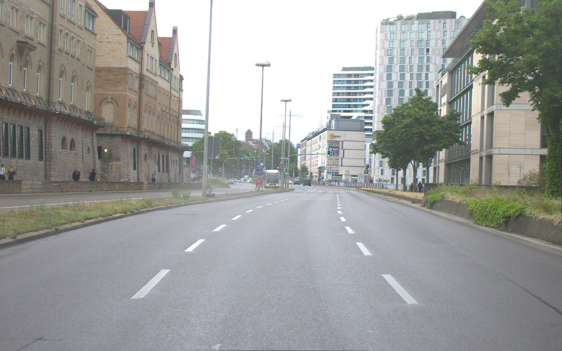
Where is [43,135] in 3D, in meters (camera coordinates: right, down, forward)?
(-17.52, -2.69, 74.43)

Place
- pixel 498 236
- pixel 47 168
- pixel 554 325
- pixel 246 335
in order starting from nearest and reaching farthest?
pixel 246 335
pixel 554 325
pixel 498 236
pixel 47 168

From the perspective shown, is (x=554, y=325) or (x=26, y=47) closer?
(x=554, y=325)

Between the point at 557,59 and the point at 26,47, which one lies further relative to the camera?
the point at 26,47

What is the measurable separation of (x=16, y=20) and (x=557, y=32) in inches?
1701

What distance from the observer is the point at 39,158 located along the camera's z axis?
73.3m

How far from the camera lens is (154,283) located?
12610mm

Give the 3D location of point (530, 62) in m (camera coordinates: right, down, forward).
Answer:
(8.51, -3.68, 33.91)

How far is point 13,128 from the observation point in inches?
2666

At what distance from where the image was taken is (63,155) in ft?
255

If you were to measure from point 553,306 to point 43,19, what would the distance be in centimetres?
6759

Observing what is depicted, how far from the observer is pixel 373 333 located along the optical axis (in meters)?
9.09

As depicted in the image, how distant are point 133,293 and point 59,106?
2687 inches

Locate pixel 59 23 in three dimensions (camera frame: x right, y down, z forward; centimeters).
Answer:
(-1702, -1148, 7782)

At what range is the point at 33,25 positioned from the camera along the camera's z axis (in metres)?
71.6

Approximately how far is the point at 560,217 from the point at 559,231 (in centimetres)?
106

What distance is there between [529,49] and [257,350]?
95.7 ft

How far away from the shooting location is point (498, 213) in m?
24.9

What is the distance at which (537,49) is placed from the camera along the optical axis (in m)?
34.3

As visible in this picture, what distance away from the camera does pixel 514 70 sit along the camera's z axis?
36585 millimetres

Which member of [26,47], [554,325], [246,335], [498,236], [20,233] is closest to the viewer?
[246,335]

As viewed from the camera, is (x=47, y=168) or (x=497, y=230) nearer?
(x=497, y=230)

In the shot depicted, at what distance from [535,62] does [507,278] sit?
21.4 m
